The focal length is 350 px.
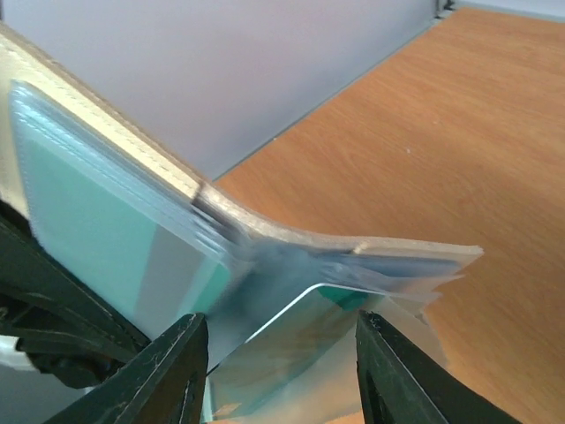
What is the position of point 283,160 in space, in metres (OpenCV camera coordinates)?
(0.006, -0.079, 0.562)

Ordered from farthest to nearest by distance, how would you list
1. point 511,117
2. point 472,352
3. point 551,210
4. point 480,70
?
1. point 480,70
2. point 511,117
3. point 551,210
4. point 472,352

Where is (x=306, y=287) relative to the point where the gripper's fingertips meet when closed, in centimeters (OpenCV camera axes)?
(0.6, -1.4, -0.5)

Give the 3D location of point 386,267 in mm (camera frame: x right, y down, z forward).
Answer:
(31, 17, 100)

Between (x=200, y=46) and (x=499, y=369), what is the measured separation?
0.566 metres

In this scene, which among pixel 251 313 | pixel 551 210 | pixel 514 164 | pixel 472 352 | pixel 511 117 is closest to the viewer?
pixel 251 313

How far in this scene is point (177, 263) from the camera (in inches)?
3.33

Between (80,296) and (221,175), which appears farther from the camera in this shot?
(221,175)

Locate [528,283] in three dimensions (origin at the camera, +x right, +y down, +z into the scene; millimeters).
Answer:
(229, 69, 316)

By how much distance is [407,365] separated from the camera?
0.064 meters

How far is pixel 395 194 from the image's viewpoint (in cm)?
43.6

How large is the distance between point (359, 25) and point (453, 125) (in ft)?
1.025

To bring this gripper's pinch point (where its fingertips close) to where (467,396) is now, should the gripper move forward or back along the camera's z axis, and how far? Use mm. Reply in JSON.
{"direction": "back", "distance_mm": 41}

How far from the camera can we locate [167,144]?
0.617 metres

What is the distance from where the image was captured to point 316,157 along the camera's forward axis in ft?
1.757

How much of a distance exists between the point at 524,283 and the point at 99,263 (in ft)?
1.176

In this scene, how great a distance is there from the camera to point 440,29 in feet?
2.001

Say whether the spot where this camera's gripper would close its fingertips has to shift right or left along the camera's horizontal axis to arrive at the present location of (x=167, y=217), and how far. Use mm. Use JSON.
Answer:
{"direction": "left", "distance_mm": 26}

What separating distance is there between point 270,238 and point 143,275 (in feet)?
0.133

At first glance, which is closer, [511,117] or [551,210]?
[551,210]

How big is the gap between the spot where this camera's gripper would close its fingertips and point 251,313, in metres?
0.010

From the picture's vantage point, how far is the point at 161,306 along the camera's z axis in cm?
10.1

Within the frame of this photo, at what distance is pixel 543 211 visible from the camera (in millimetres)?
350

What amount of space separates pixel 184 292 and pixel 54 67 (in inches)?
2.33

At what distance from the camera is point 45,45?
1.519 ft

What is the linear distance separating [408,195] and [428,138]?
10.0 centimetres

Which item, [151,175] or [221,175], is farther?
[221,175]
